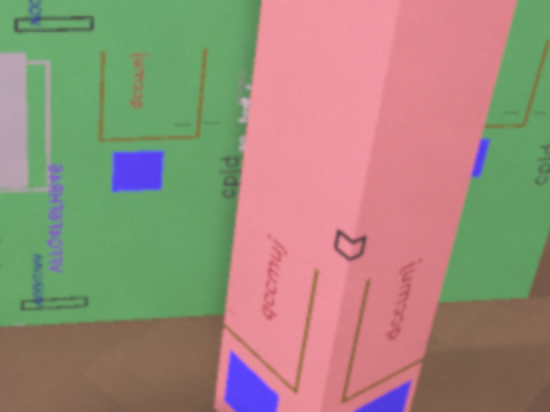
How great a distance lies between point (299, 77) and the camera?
1.023ft

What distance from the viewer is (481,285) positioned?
453 millimetres

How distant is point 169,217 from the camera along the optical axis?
0.40 meters

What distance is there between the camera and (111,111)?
37.5 centimetres

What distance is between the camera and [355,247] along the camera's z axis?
1.043ft
